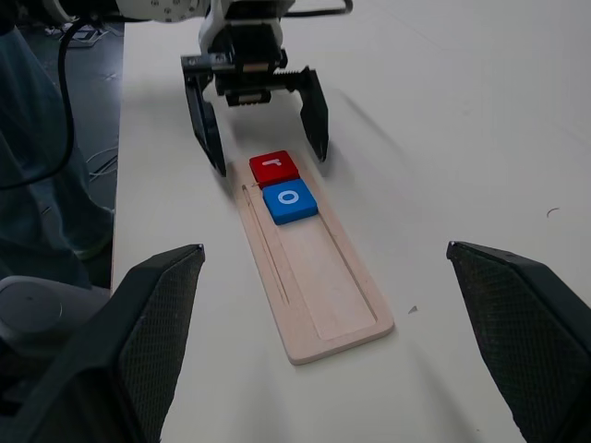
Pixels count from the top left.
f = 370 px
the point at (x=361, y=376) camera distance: 7.3 inches.
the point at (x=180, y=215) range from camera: 10.4 inches.
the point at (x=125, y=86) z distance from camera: 15.8 inches.
